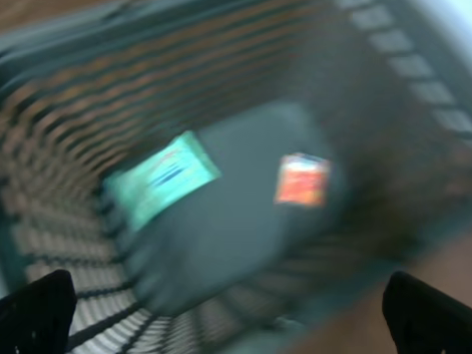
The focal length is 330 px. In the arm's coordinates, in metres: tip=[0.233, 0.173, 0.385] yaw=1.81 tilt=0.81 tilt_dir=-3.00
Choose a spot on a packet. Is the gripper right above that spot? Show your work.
Packet: at (178, 169)
Spot straight below the gripper: (197, 292)
Gap right in the picture ~ -0.034 m
Gap up in the picture ~ 0.169 m
Picture right, in the arm's axes = (cos(yaw), sin(yaw)) = (cos(1.81), sin(1.81)) = (-0.237, 0.972)
Picture up, in the arm's axes = (-sin(yaw), cos(yaw)) = (-0.972, -0.237)
Move = gap right * picture right + gap up * picture up = -0.034 * (-0.237, 0.972) + 0.169 * (-0.972, -0.237) = (-0.156, -0.073) m
New position = tip + move = (0.233, 0.173) + (-0.156, -0.073) = (0.077, 0.100) m
Length of the move = sqrt((-0.156)**2 + (-0.073)**2) = 0.172 m
Lined up (within 0.02 m)? 0.172 >= 0.02, so no
